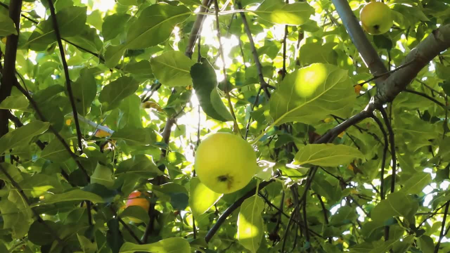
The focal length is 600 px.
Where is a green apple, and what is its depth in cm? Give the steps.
Location: (225, 162)
Edge pixels: (197, 150), (254, 174)
Size in pixels = √((254 - 197)² + (174 - 150)²) = 62 px
True size ≈ 6.4 cm
Distance from the camera = focal length · true size / size in pixels = 600 · 6.4 / 62 = 61.9 cm
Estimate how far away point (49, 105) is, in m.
0.825
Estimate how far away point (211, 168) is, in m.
0.611
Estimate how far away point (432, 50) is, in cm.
81.4
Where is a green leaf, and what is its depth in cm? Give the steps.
Location: (312, 95)
Edge pixels: (270, 107), (352, 82)
Size in pixels = √((352 - 270)² + (107 - 82)²) = 86 px
True size ≈ 8.9 cm
Distance from the camera = focal length · true size / size in pixels = 600 · 8.9 / 86 = 62.1 cm
